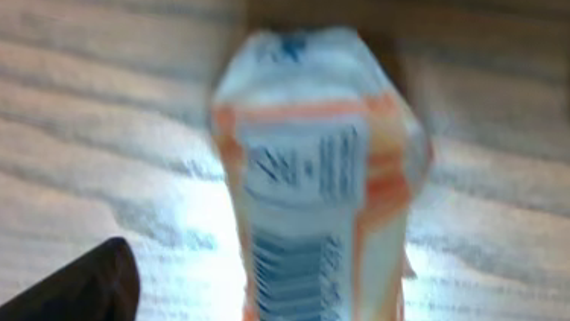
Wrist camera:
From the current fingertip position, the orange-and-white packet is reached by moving 0.005 m left, 0.033 m up and 0.006 m back.
